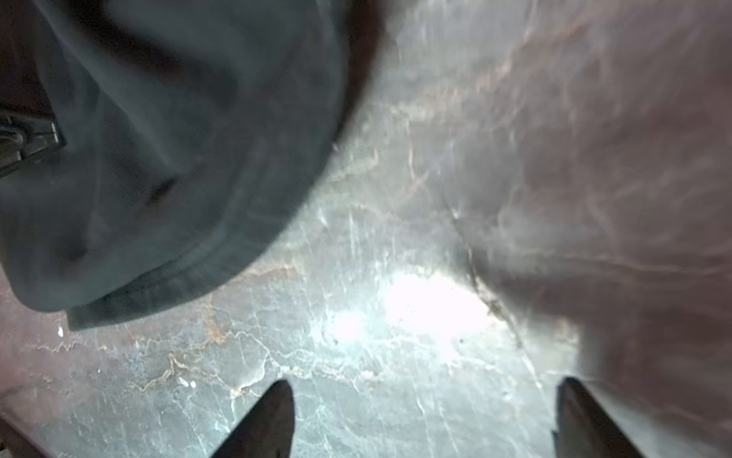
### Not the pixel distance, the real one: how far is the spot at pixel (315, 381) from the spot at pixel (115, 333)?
Roughly 6.4 inches.

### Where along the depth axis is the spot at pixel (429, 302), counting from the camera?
Roughly 5.0 inches.

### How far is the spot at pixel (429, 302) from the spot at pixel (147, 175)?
Roughly 4.7 inches.

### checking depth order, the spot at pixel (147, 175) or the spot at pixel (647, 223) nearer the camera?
The spot at pixel (647, 223).

